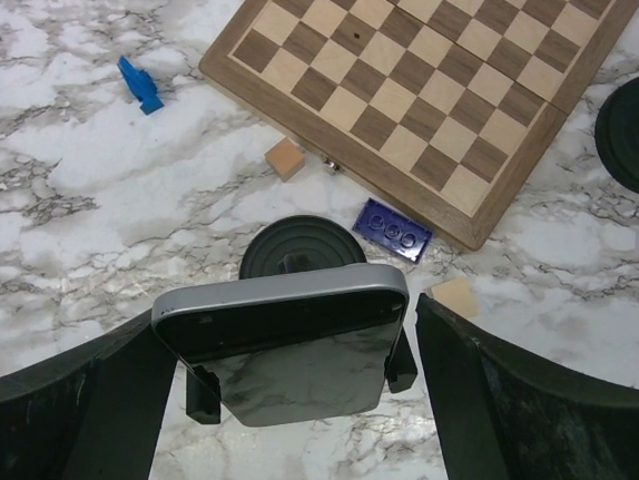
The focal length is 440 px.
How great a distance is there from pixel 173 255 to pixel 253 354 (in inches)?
10.85

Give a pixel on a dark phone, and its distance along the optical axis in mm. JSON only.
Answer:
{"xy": [285, 340], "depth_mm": 127}

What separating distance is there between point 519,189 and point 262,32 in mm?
259

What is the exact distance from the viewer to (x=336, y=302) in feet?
0.365

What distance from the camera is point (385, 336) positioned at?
13.5 centimetres

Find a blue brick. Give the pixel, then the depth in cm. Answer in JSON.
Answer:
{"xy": [395, 229], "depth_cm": 38.0}

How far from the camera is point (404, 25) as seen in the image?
0.385 metres

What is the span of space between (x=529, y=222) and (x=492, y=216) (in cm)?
5.0

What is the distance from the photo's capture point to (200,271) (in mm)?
384

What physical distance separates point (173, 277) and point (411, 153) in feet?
0.763

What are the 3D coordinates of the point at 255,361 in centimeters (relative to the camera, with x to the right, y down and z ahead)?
(-2.0, 3.9, 13.8)

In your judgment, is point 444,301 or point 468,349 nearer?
point 468,349

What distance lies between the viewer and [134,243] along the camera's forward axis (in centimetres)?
38.7

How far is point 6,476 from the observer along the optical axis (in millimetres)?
65

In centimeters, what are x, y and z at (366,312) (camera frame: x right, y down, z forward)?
(1.3, 2.0, 11.8)

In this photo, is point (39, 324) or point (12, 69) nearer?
point (39, 324)

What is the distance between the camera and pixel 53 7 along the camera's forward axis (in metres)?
0.415

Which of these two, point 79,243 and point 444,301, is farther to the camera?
point 79,243

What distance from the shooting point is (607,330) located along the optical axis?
0.378 m
